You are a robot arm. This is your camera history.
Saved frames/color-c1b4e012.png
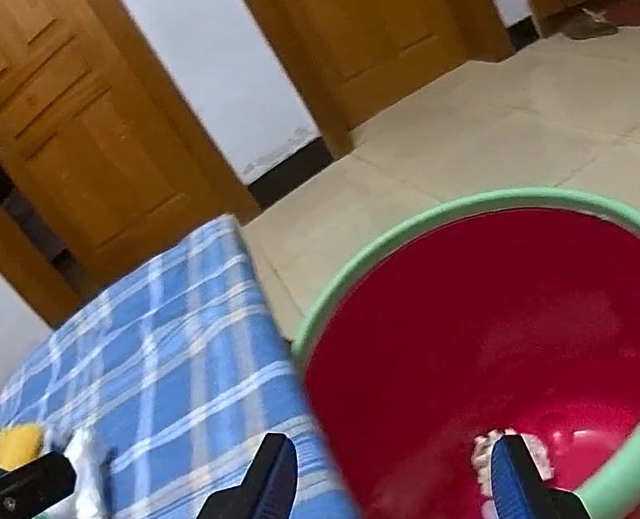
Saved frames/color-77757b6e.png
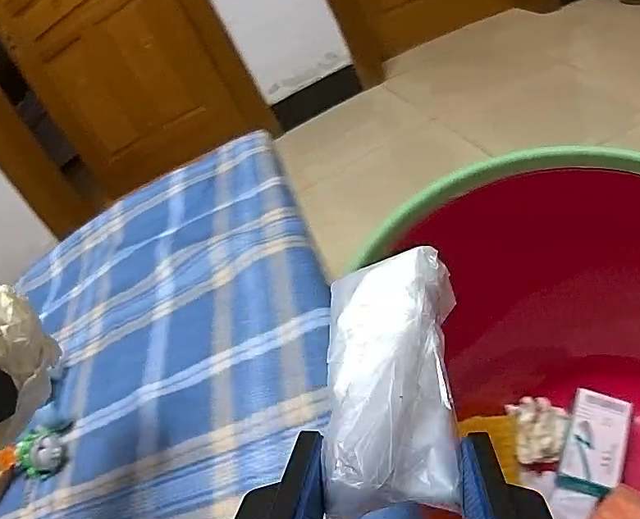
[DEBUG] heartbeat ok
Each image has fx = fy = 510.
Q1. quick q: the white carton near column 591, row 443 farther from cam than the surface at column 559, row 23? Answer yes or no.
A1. no

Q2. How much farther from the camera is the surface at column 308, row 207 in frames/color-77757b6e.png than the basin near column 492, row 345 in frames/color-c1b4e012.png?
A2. 1058 millimeters

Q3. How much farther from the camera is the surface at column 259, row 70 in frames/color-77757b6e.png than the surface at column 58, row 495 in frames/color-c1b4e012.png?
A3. 1599 millimeters

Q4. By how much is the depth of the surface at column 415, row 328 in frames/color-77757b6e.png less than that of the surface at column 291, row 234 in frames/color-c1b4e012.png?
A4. 1601 millimeters

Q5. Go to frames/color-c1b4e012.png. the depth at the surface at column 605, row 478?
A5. approximately 138 millimeters

